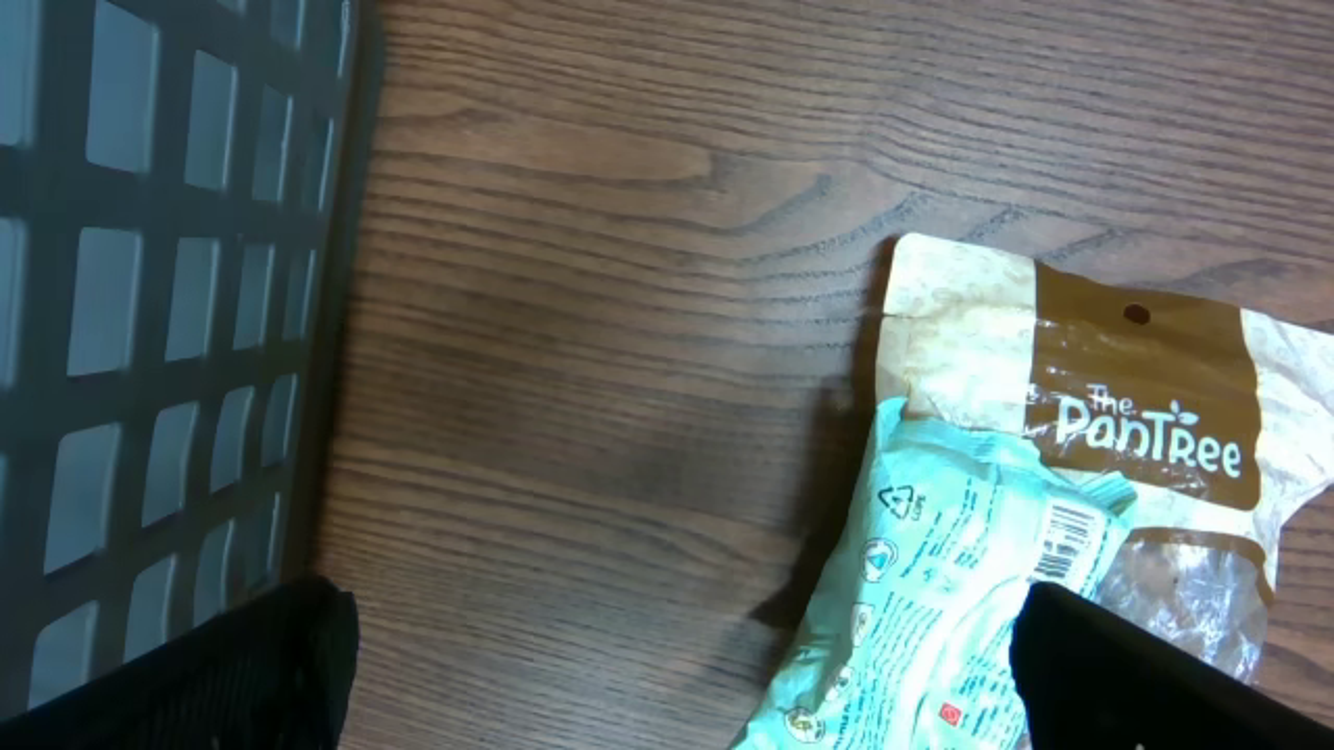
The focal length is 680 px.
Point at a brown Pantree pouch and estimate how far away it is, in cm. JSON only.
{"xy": [1159, 386], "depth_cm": 19.5}
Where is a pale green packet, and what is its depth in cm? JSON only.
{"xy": [970, 528], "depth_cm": 18.0}
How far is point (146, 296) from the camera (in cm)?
12.8
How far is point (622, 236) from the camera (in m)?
0.230
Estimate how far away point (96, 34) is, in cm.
10.6
